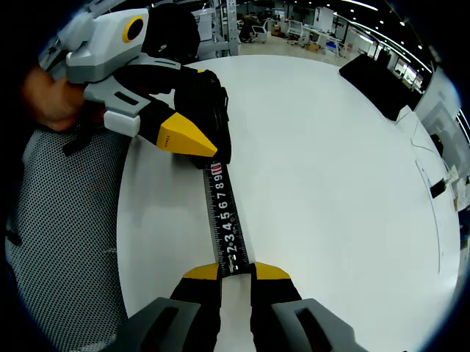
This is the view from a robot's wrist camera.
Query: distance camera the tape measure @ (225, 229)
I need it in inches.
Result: 4.6 inches
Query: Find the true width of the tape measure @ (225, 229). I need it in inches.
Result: 0.9 inches
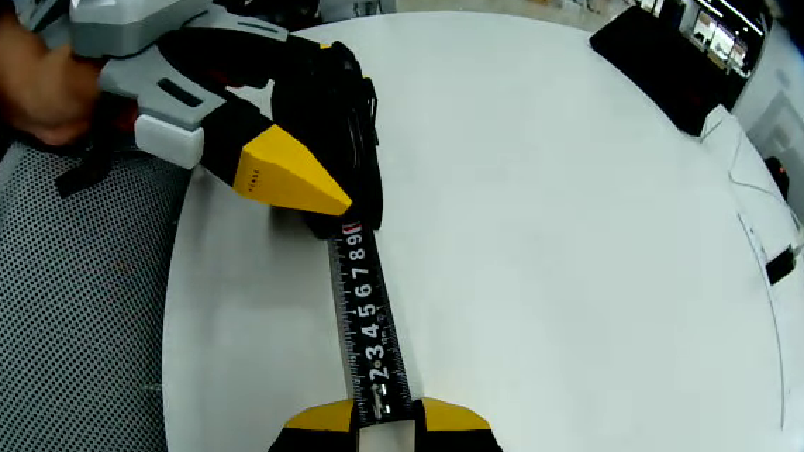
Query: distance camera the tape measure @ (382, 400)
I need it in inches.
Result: 4.1 inches
